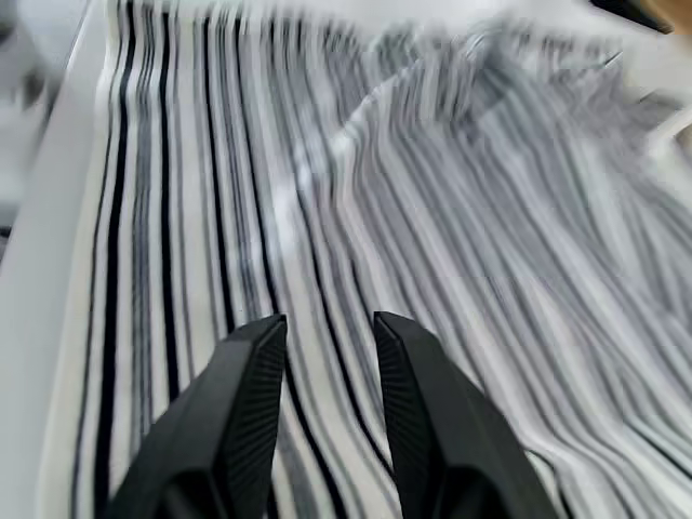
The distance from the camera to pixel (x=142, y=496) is 5 cm.
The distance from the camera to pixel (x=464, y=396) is 6 cm.
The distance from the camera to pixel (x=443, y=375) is 7 cm.
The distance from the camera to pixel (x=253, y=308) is 16 cm.
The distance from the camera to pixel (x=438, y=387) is 7 cm.
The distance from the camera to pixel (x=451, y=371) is 7 cm.
